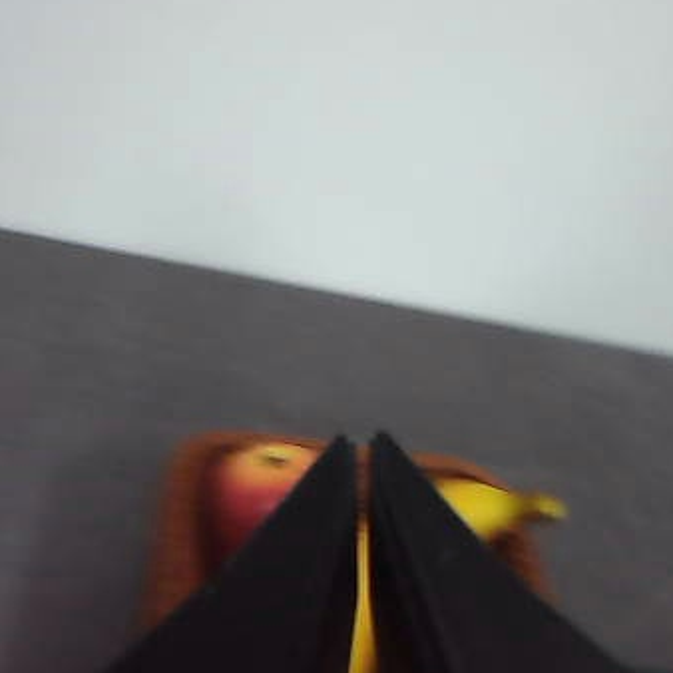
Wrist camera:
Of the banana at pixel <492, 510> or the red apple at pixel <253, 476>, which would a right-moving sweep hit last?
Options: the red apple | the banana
the banana
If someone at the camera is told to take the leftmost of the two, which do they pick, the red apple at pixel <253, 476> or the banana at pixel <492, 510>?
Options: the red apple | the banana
the red apple
